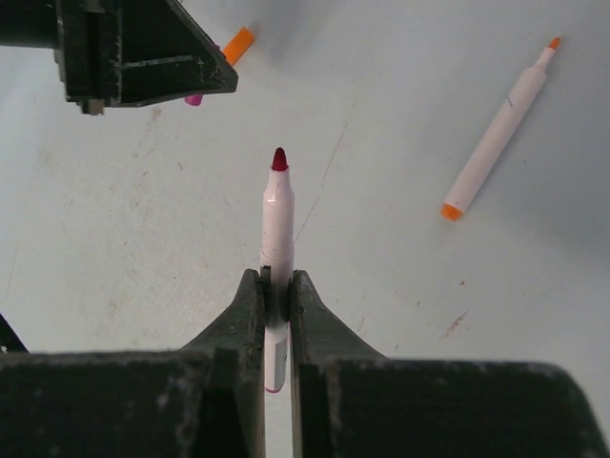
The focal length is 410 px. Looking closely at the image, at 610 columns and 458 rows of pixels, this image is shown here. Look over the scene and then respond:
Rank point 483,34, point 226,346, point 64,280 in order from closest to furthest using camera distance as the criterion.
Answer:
1. point 226,346
2. point 483,34
3. point 64,280

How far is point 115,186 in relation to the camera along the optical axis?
35.4cm

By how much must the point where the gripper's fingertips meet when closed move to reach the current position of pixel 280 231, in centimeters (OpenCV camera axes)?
(0.3, -1.7, -3.3)

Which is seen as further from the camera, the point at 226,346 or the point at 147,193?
the point at 147,193

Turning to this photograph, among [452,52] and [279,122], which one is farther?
[279,122]

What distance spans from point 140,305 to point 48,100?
0.782 feet

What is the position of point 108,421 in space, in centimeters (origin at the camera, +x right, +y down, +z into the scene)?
(-1.5, 1.5, 3.1)

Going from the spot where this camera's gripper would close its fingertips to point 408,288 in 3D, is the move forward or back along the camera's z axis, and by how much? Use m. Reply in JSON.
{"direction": "forward", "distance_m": 0.106}

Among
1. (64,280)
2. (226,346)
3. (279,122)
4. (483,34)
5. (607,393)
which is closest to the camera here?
(226,346)

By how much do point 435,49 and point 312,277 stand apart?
0.164m

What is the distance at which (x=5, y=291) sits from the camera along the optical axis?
40.6cm

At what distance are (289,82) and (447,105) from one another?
0.111m

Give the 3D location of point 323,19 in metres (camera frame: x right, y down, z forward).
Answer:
(0.013, -0.147, 0.289)

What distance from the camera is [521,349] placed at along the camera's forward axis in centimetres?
23.0

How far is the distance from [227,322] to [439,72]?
223 millimetres

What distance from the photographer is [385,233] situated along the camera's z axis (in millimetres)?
262

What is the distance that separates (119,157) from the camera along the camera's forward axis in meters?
0.355

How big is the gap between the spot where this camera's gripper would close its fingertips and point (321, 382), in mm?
108

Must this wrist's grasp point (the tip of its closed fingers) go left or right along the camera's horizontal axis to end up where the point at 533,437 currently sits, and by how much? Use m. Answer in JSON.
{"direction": "right", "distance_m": 0.027}

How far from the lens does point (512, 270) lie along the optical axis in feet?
0.770

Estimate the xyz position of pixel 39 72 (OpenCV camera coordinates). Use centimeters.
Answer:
(-27.6, -16.3, 40.7)

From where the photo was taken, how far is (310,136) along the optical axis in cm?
28.7

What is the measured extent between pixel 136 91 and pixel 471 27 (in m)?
0.200

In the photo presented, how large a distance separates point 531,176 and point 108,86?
230mm

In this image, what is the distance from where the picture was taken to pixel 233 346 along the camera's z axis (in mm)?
81

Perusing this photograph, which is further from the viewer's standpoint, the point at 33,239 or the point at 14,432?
the point at 33,239

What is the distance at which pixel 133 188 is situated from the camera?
1.136ft
